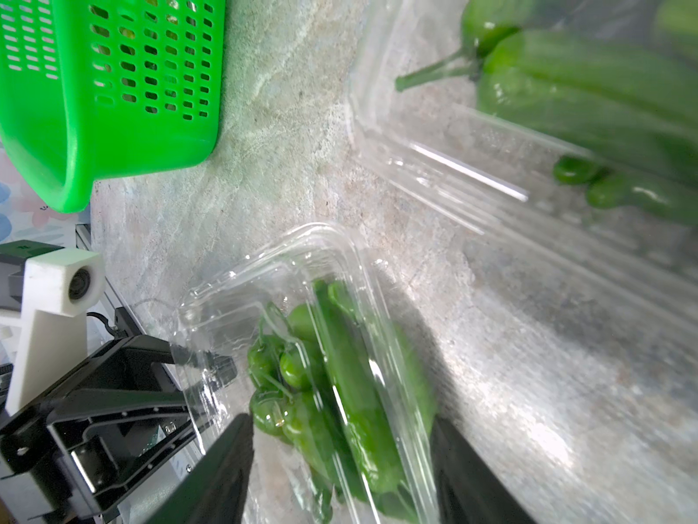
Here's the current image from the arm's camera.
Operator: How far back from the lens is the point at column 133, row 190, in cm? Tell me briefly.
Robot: Looks like 34.6cm.
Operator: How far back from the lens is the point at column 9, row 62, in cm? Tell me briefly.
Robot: Looks like 26.5cm.
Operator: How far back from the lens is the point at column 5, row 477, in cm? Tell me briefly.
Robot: Looks like 14.5cm.
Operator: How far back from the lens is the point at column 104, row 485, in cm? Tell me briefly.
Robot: Looks like 16.1cm.
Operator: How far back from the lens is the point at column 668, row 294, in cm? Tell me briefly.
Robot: Looks like 10.0cm.
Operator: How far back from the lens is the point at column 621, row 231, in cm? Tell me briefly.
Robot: Looks like 10.4cm.
